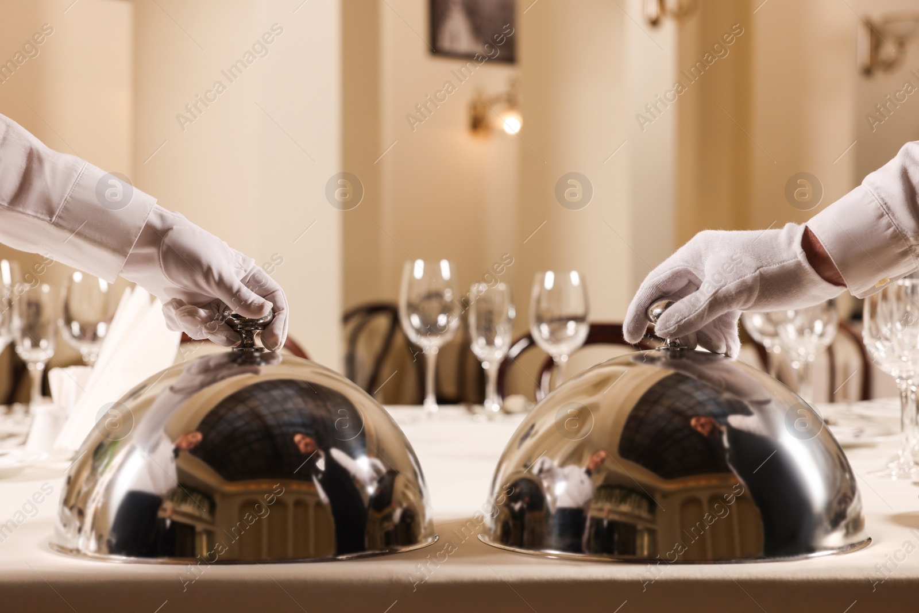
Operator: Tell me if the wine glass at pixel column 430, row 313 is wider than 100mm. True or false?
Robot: False.
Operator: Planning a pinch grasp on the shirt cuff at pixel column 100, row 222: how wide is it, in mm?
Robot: Around 75mm.
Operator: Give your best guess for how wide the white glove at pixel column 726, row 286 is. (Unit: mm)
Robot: Around 92mm.
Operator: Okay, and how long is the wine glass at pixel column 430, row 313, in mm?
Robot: Around 212mm.
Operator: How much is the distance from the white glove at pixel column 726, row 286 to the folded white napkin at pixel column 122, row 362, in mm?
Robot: Around 603mm.
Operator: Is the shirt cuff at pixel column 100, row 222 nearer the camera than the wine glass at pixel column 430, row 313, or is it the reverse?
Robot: The shirt cuff.
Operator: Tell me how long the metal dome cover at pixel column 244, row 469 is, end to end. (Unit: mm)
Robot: Around 237mm.
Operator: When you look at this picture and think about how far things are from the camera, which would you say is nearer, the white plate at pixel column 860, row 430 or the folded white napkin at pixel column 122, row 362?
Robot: The folded white napkin.
